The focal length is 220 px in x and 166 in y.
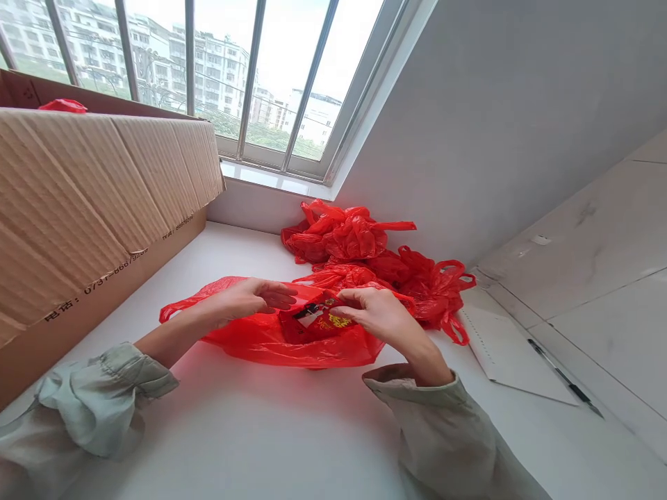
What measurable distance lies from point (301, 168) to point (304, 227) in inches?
13.04

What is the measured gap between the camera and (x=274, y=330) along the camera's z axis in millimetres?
323

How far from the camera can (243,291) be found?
238 mm

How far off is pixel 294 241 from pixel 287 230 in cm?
4.8

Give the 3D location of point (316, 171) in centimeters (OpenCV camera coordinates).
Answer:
(-5.7, -32.7, 68.8)

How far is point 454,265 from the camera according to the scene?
50.9cm

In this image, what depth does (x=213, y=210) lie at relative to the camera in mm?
536

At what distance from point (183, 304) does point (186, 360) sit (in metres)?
0.083

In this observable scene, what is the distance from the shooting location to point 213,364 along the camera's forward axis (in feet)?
0.763

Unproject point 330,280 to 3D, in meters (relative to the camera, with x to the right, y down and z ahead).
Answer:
(-0.009, 0.078, 0.432)

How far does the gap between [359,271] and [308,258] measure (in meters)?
0.136

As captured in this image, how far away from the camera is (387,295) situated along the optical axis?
10.54 inches

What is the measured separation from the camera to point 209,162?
0.341 metres

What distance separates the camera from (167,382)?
169 millimetres

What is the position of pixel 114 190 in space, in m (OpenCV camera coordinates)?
(-0.193, -0.070, 0.170)

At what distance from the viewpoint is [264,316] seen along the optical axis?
1.082 ft

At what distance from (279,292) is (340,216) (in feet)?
0.855
